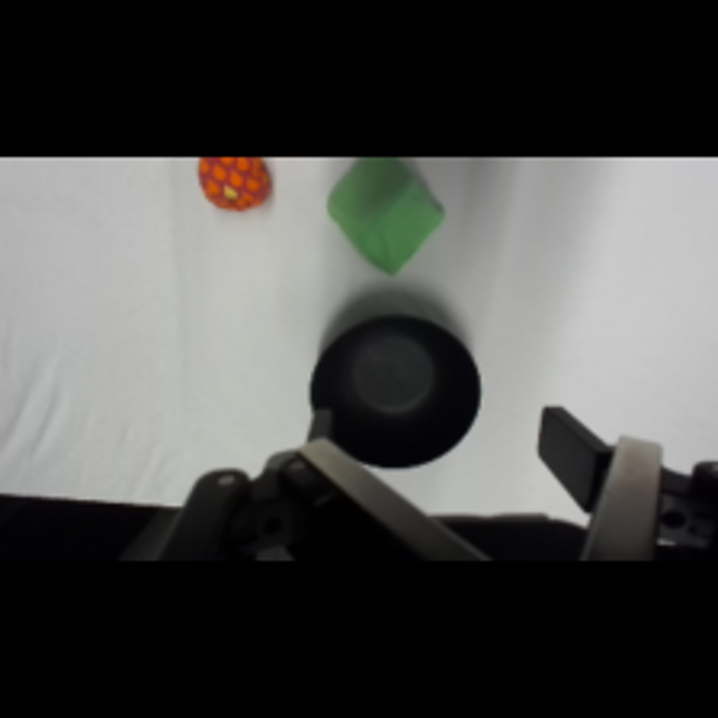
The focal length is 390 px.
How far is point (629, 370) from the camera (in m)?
0.456
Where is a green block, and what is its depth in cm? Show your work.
Position in the image: (379, 206)
Edge pixels: (352, 243), (416, 180)
Size in pixels = √((416 - 352)² + (243 - 180)²) = 90 px
Real size ≈ 8.0 cm
Distance from the camera = focal length · real size / size in pixels = 390 · 8.0 / 90 = 34.7 cm
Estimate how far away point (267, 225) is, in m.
0.403
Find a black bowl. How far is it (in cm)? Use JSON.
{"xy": [402, 392], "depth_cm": 46.3}
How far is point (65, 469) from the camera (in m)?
0.512
